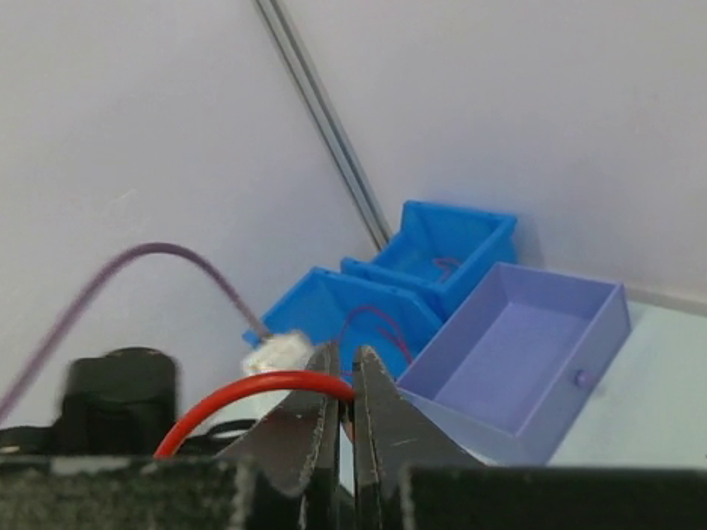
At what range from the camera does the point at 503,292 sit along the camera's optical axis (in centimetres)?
77.3

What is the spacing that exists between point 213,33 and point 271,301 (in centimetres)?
40.1

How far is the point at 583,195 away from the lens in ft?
2.29

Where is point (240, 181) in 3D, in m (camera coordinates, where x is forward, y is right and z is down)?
(0.879, -0.166, -0.122)

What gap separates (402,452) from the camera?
0.08 meters

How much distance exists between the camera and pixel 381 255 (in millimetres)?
921

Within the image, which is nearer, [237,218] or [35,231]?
[35,231]

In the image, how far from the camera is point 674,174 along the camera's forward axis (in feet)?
1.97

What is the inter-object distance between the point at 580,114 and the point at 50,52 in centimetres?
60.5

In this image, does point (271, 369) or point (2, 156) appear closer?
point (271, 369)

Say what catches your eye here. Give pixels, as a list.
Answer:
- red cable (248, 388)

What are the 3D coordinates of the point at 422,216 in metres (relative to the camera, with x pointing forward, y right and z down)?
(0.885, 0.102, -0.071)

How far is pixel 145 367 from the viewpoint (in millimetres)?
349

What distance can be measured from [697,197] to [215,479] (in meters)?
0.67

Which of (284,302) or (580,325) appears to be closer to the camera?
(580,325)

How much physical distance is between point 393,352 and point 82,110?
1.652 feet

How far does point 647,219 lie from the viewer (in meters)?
0.66

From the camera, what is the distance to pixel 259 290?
93.1 cm
